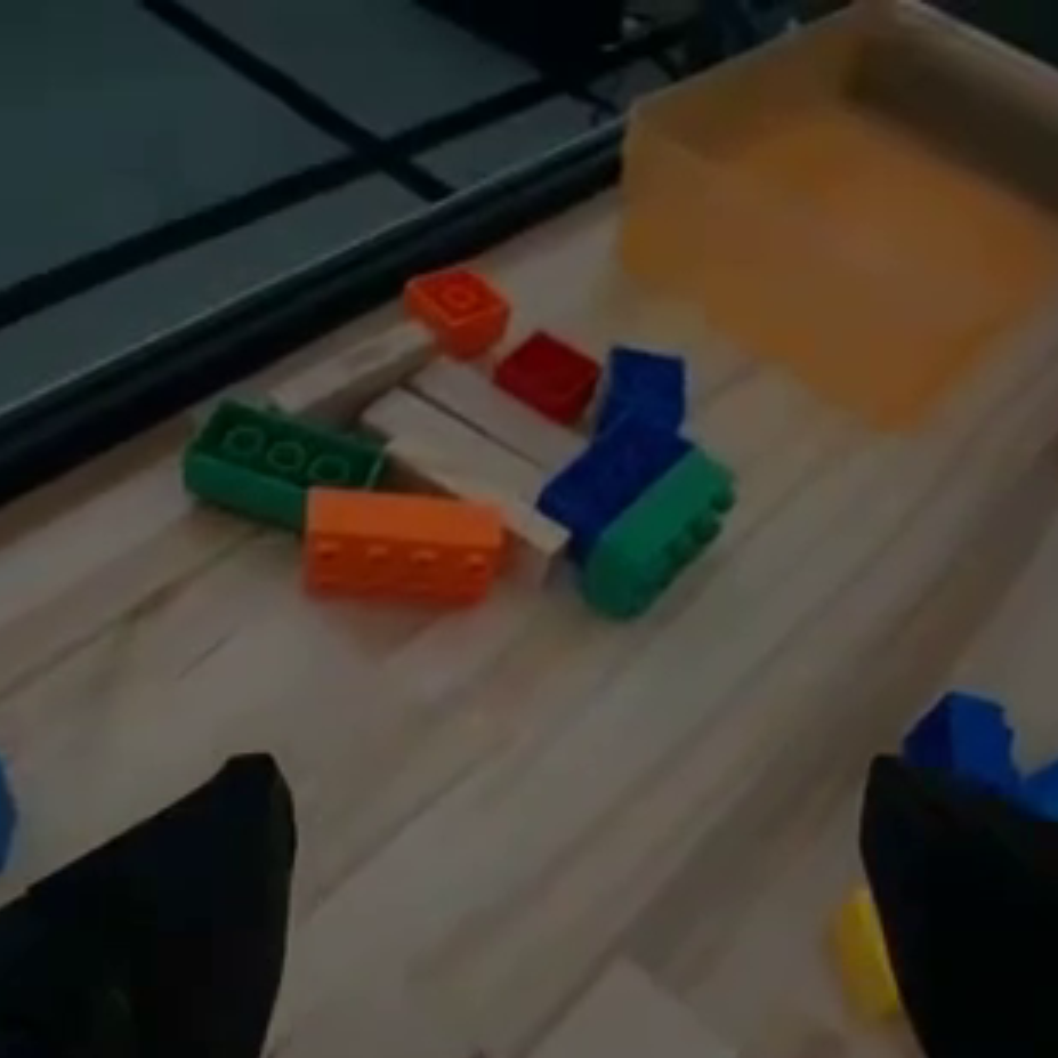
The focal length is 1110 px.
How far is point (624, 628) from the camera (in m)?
0.395
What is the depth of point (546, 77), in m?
2.369
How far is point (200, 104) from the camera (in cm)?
209.8
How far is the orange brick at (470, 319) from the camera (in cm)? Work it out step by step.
Actual span ≈ 4.2 cm
Endpoints: (425, 275), (496, 345)
Apparent span = √((496 − 425)² + (345 − 275)²) = 100 px
Distance = focal length × actual span ÷ apparent span = 1110 × 4.2 ÷ 100 = 46.6 cm
